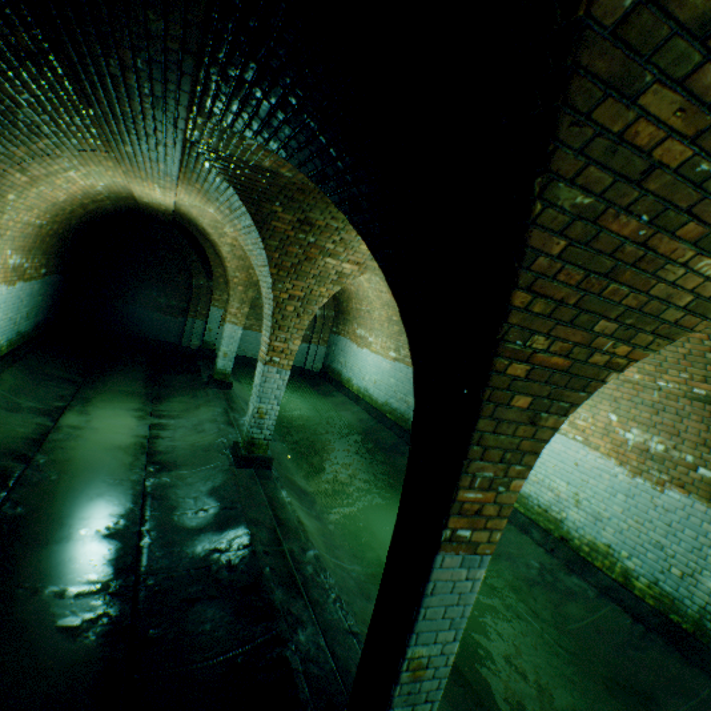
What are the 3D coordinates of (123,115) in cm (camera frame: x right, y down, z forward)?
(-208, -214, 369)

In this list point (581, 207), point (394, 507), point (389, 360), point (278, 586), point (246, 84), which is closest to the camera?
point (581, 207)

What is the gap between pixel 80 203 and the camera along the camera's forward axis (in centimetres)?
930

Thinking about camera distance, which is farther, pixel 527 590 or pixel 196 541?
pixel 527 590

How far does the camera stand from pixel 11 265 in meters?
8.07

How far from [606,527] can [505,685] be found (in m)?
3.06

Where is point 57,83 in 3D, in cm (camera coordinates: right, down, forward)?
(-252, -231, 348)

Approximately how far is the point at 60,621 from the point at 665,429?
7.66m

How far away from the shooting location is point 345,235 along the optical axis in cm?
603

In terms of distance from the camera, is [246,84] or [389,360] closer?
[246,84]

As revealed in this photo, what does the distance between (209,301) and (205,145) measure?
39.2 feet

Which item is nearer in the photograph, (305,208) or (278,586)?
(278,586)

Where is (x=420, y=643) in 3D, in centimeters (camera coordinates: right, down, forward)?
(41, 185, 277)

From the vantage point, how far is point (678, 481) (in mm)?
5996

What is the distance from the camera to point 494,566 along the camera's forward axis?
704 cm

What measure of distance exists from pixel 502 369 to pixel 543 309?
1.24ft

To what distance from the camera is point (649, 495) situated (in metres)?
6.29

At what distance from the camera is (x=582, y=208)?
1672 mm

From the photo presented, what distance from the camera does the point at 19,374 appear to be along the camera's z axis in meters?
8.94

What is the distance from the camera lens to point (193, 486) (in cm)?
673

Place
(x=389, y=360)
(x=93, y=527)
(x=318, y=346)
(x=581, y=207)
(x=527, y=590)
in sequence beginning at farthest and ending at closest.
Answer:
1. (x=318, y=346)
2. (x=389, y=360)
3. (x=527, y=590)
4. (x=93, y=527)
5. (x=581, y=207)

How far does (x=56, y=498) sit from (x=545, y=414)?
640cm

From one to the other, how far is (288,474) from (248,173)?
5326mm
